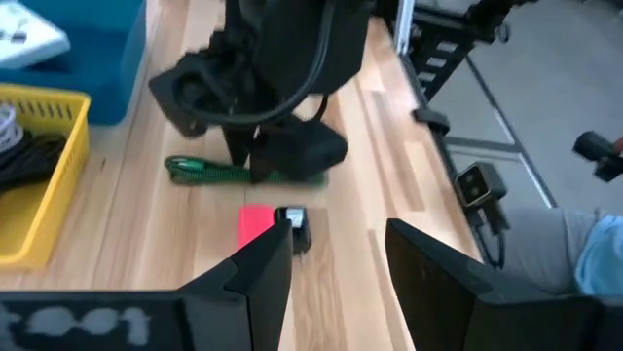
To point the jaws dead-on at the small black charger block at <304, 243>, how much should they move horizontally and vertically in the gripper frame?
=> 1.9 cm left / 9.9 cm down
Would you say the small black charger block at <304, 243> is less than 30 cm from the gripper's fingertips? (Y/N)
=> Y
